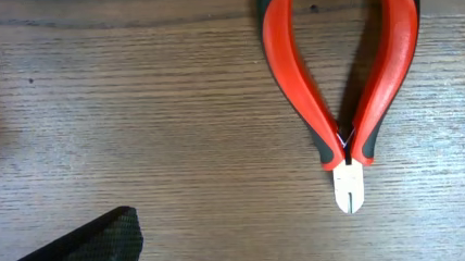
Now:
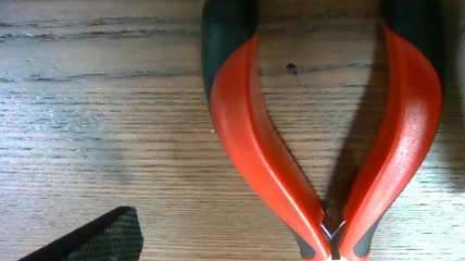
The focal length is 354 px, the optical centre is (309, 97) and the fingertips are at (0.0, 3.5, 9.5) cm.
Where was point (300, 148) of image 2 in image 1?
[320, 73]
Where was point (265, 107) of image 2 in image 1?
[296, 40]
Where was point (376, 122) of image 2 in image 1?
[374, 49]
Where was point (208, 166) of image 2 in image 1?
[250, 93]
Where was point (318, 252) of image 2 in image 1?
[336, 154]
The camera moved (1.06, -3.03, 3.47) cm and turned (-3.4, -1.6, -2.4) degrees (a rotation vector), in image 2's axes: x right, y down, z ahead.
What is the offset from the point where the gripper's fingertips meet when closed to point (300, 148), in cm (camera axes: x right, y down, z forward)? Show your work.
Same point in image 1: (320, 73)
Lens distortion: small
Corrected for the turn = (320, 73) rotated by (3.4, 1.6, 2.4) degrees = (331, 52)
Shift in y = 52 - 148 = -96 px
Pixels from centre = 52 - 97 = -45 px
Depth = (focal length * move down - pixels from centre * move ahead) / shift = (354 * (-3.03) - (-45) * 3.47) / (-96) = (-1072.62 - (-156.15)) / (-96) = -916.47 / (-96) = 9.5 cm
Right of the camera = (x - centre x) * depth / focal length = (300 - 309) * 9.5 / 354 = -0.2 cm
Down from the camera = (y - centre y) * depth / focal length = (148 - 97) * 9.5 / 354 = 1.4 cm
From the fingertips = (right, down, depth) - fingertips = (-0.2, 1.4, 9.5) - (0.0, 3.5, 9.5) = (-0.2, -2.1, 0.0) cm
Between the fingers? no
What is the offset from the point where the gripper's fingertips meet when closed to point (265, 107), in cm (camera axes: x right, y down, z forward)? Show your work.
Same point in image 1: (296, 40)
Lens distortion: small
Corrected for the turn = (296, 40) rotated by (3.4, 1.6, 2.4) degrees = (309, 18)
Shift in y = 18 - 107 = -89 px
Pixels from centre = 18 - 97 = -79 px
Depth = (focal length * move down - pixels from centre * move ahead) / shift = (354 * (-3.03) - (-79) * 3.47) / (-89) = (-1072.62 - (-274.13)) / (-89) = -798.49 / (-89) = 9.0 cm
Right of the camera = (x - centre x) * depth / focal length = (265 - 309) * 9.0 / 354 = -1.1 cm
Down from the camera = (y - centre y) * depth / focal length = (107 - 97) * 9.0 / 354 = 0.3 cm
From the fingertips = (right, down, depth) - fingertips = (-1.1, 0.3, 9.0) - (0.0, 3.5, 9.5) = (-1.1, -3.2, -0.5) cm
Between the fingers? no
